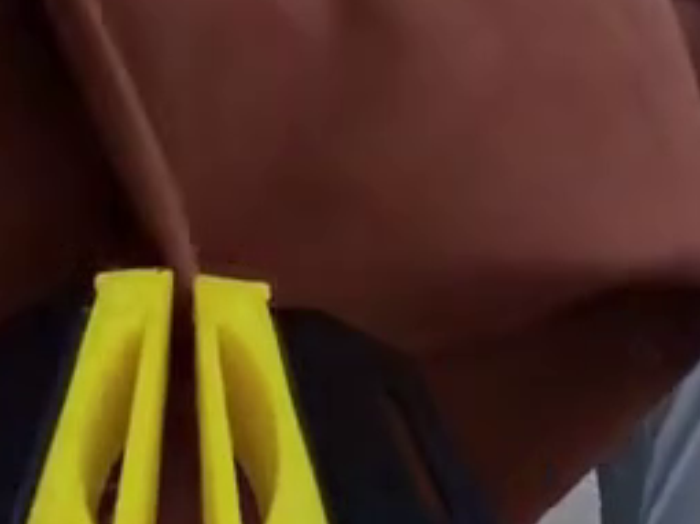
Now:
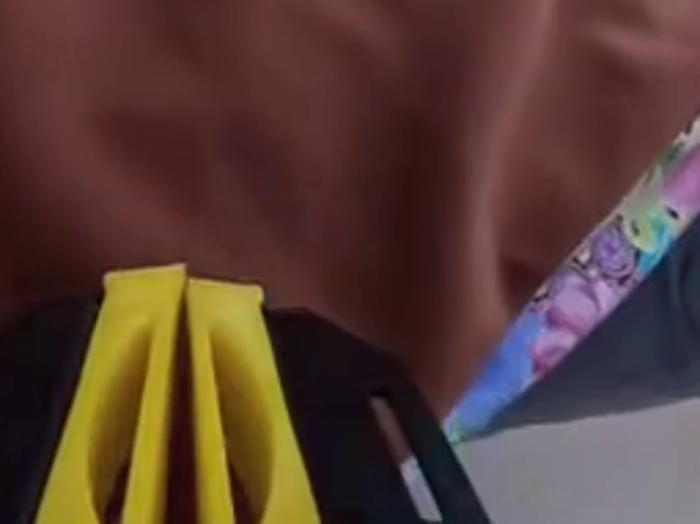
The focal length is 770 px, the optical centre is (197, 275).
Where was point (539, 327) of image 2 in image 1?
out of view
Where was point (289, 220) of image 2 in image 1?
out of view
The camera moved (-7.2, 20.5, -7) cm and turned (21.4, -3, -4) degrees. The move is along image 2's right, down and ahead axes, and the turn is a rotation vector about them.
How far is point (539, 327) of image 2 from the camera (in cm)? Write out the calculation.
Match in image 1: out of view, so can't triangulate
Estimated depth ~ 31.3 cm
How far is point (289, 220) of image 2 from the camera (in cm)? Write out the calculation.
Match in image 1: out of view, so can't triangulate
Estimated depth ~ 21.2 cm
